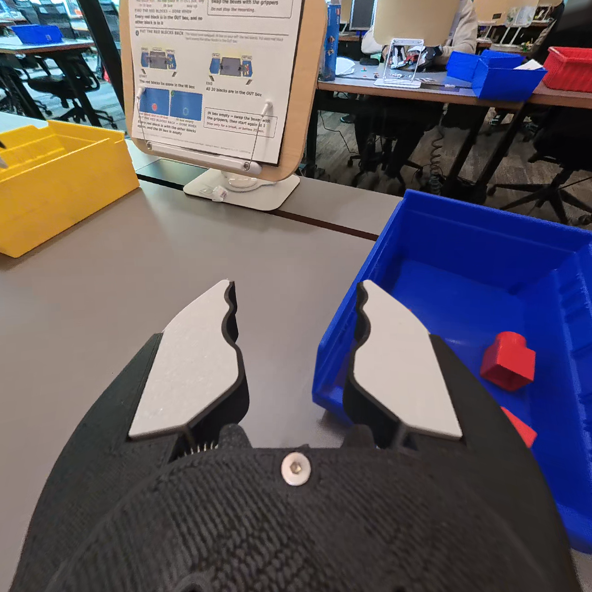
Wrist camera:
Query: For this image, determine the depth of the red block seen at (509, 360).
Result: 24.8cm.
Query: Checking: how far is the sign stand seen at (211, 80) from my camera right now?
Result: 37.5cm.
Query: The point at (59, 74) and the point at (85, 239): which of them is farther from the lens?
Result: The point at (59, 74).
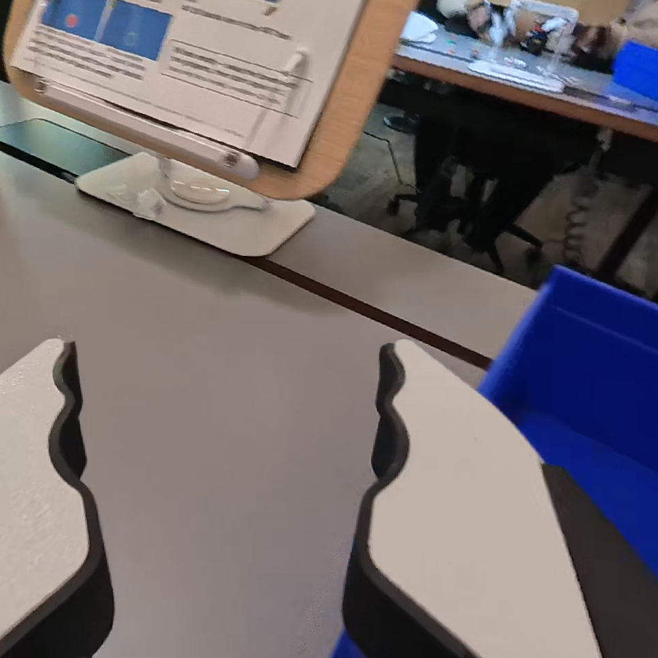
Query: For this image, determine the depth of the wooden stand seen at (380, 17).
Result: 42.0cm.
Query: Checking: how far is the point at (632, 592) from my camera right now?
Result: 7.4cm.
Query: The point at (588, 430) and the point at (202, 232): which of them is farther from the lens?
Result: The point at (202, 232).
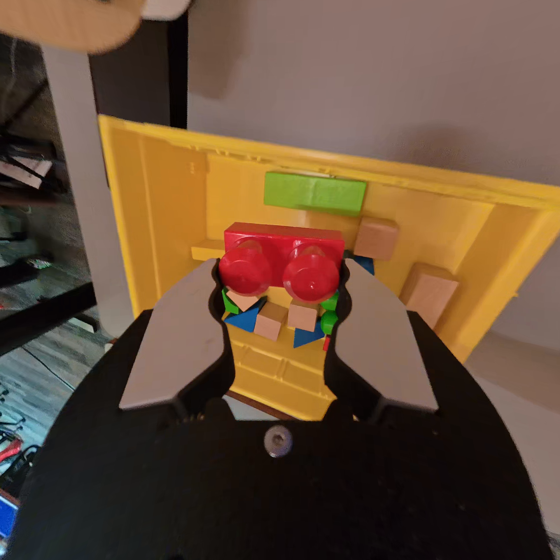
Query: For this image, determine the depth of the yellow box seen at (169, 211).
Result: 21.9cm.
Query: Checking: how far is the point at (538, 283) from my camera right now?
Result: 19.9cm.
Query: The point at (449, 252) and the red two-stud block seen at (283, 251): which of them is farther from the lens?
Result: The point at (449, 252).
